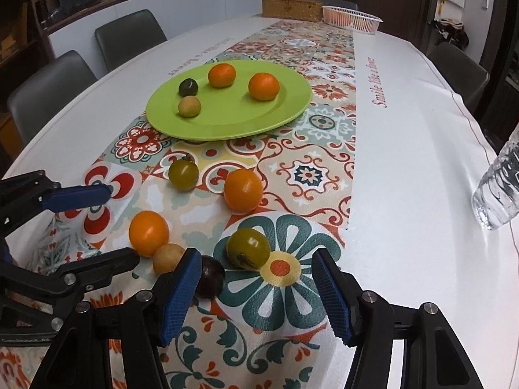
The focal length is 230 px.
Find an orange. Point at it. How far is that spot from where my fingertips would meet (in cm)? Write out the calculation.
Where the fingertips would meet: at (258, 253), depth ≈ 12.9 cm
Orange: at (244, 188), depth ≈ 16.6 cm
Ahead = object depth - fingertip depth = 16.6 - 12.9 = 3.7 cm
Right of the fingertips ≈ -1.0 cm
Down from the fingertips ≈ -3.8 cm
Total distance = √(ahead² + right² + down²) = √(3.7² + (-1.0)² + (-3.8)²) = 5.4 cm
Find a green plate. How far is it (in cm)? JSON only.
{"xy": [229, 114], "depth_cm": 26.0}
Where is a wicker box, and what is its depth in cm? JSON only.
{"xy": [289, 8], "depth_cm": 71.8}
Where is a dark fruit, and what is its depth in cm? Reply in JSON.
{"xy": [211, 283], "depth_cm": 12.9}
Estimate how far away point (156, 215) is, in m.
0.15
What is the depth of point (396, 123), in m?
0.26
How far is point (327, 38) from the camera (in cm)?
53.8
